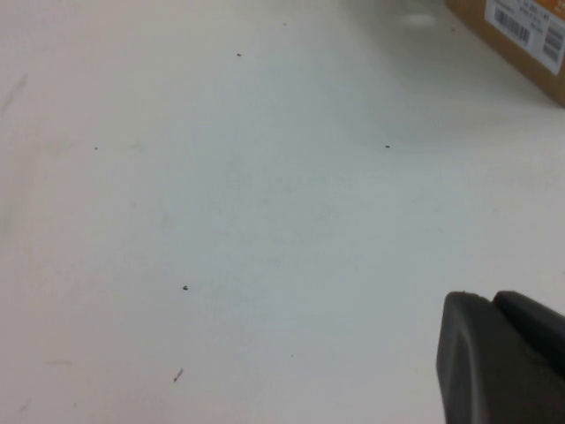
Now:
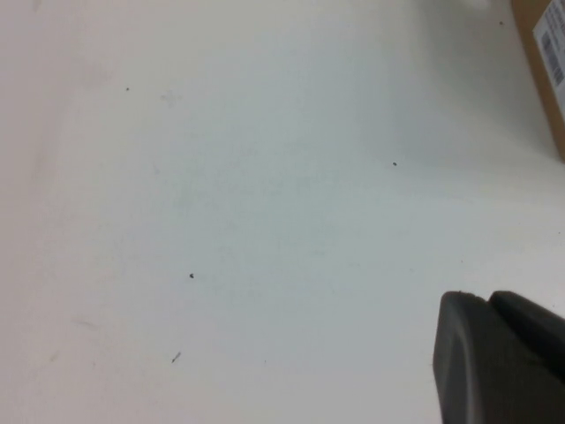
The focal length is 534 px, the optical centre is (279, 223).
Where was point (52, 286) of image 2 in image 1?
[21, 334]
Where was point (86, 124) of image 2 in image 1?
[54, 184]
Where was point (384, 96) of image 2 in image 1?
[356, 99]
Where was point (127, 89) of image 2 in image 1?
[95, 150]
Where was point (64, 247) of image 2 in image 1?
[33, 294]
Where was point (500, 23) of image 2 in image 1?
[451, 27]
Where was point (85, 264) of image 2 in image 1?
[58, 304]
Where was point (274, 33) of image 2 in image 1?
[234, 80]
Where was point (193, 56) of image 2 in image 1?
[158, 112]
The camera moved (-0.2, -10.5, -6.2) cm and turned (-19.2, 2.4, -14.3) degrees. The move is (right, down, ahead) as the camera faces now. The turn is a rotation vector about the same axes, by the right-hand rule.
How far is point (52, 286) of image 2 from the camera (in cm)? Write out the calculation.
In image 1: (21, 334)
Lens distortion: small
Without the rotation = (21, 334) rotated by (19.2, -2.4, 14.3) degrees = (-7, 83)
Shift in y = 83 − 286 = -203 px
Pixels from centre = 83 − 223 = -140 px
Depth = (focal length × move down − pixels from centre × move ahead) / shift = (534 × (-10.5) − (-140) × (-6.2)) / (-203) = (-5607 − 868) / (-203) = -6475 / (-203) = 31.9 cm
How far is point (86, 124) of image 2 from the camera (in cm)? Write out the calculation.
In image 1: (54, 184)
Lens distortion: small
Without the rotation = (54, 184) rotated by (19.2, -2.4, 14.3) degrees = (44, -76)
Shift in y = -76 − 124 = -200 px
Pixels from centre = -76 − 223 = -299 px
Depth = (focal length × move down − pixels from centre × move ahead) / shift = (534 × (-10.5) − (-299) × (-6.2)) / (-200) = (-5607 − 1853.8) / (-200) = -7460.8 / (-200) = 37.3 cm
